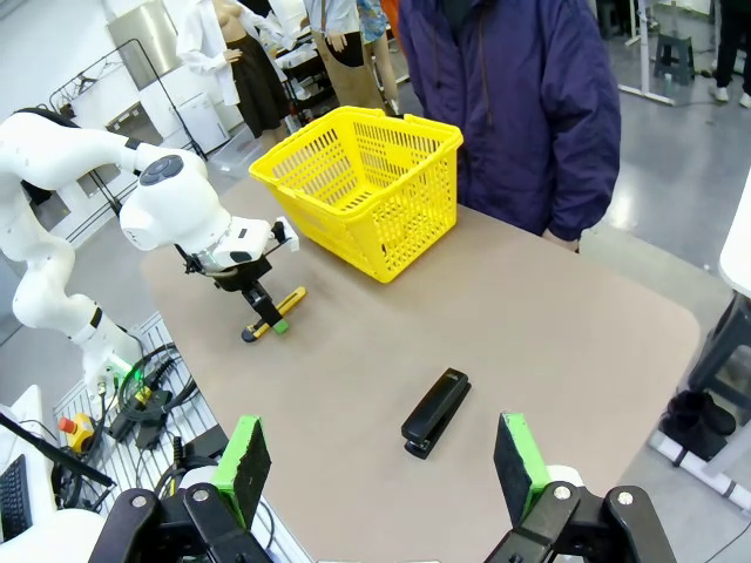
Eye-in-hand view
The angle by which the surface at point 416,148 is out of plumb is 9°.
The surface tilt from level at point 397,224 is 78°.
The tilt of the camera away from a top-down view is 47°.
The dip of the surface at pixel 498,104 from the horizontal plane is 81°.
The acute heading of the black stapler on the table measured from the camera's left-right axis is 50°.
